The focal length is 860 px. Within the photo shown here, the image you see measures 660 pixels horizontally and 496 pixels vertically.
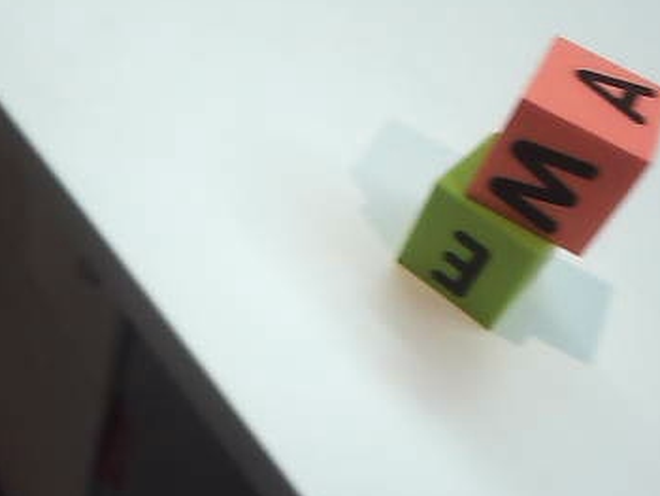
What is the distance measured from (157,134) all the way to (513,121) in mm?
160

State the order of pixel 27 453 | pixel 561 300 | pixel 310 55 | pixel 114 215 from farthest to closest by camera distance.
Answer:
pixel 27 453 → pixel 310 55 → pixel 561 300 → pixel 114 215

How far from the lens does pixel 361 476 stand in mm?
292

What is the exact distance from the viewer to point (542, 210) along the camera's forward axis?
319 millimetres

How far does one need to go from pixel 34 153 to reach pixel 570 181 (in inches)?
8.41

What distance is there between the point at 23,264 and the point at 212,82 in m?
0.333

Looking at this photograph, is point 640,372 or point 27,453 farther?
point 27,453

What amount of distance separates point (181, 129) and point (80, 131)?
4.5 cm

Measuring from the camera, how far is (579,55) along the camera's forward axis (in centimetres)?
32.3

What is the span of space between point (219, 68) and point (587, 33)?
0.817ft

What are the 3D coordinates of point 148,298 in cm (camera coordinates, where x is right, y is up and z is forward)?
(-6.8, -1.9, 31.9)

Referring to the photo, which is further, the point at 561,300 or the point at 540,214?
the point at 561,300

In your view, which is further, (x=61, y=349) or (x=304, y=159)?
(x=61, y=349)

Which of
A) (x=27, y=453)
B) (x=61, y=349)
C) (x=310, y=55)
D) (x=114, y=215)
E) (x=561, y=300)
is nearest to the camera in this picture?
(x=114, y=215)

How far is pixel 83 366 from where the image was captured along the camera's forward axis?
63.4 centimetres

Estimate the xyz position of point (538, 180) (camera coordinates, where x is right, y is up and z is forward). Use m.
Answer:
(0.075, 0.024, 0.311)

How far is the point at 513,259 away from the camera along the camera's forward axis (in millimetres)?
329

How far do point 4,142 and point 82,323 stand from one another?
257 millimetres

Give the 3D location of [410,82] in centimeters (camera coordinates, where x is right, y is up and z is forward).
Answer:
(4.2, 8.8, 45.6)

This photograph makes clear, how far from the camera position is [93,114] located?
375mm

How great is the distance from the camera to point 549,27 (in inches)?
20.89

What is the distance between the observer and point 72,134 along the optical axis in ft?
1.189

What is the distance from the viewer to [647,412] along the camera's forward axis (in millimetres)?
348
